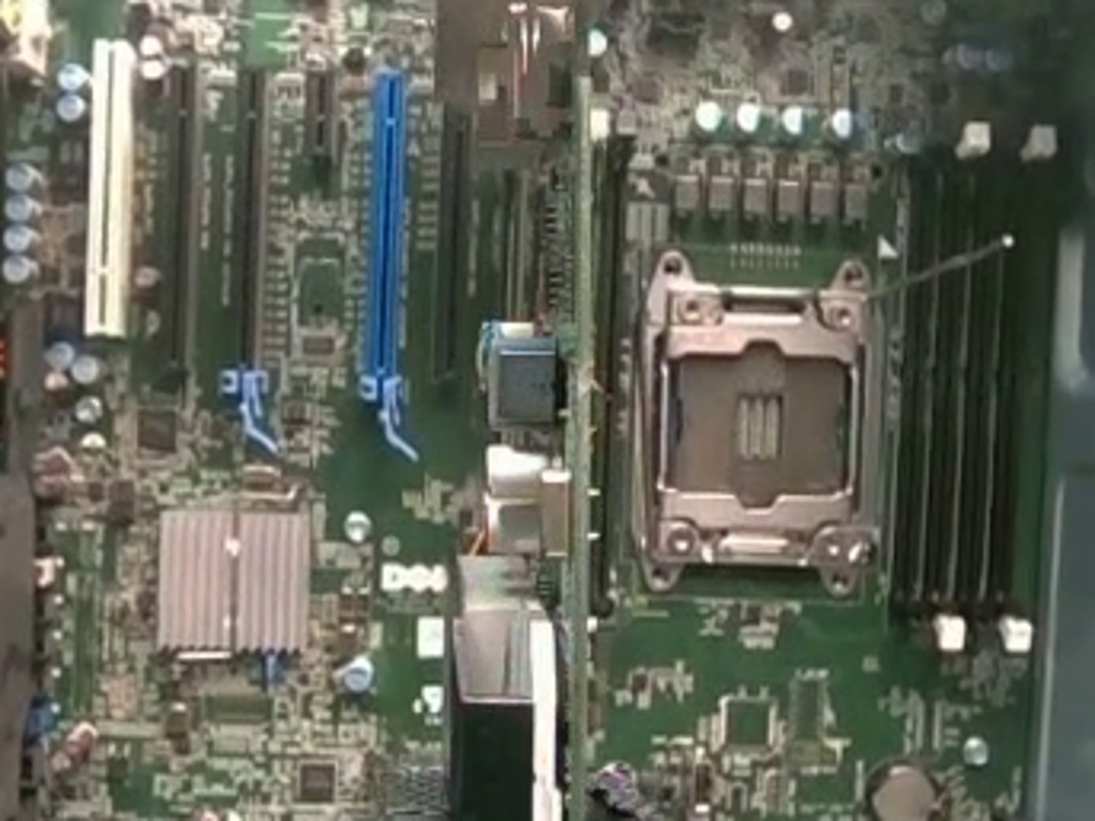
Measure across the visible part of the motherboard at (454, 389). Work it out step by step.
Physical span ≈ 30.3 cm
Edges: (39, 389), (1035, 389)
Span in the image = 1035 - 39 = 996 px
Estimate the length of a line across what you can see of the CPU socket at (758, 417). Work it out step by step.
Physical span ≈ 8.4 cm
Edges: (753, 564), (763, 289)
Span in the image = √((763 - 753)² + (564 - 289)²) = 275 px
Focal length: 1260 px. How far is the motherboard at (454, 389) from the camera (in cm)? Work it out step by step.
Depth = focal length · physical span / span in the image = 1260 · 30.3 / 996 = 38.3 cm
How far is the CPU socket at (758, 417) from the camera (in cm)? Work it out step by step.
Depth = focal length · physical span / span in the image = 1260 · 8.4 / 275 = 38.5 cm
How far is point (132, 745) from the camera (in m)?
0.384
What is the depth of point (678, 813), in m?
0.388
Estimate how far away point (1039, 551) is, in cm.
38.8
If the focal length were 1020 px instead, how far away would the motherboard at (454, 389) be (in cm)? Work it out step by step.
Depth = focal length · physical span / span in the image = 1020 · 30.3 / 996 = 31.0 cm
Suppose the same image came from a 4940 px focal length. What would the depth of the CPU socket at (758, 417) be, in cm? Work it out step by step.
Depth = focal length · physical span / span in the image = 4940 · 8.4 / 275 = 150.9 cm
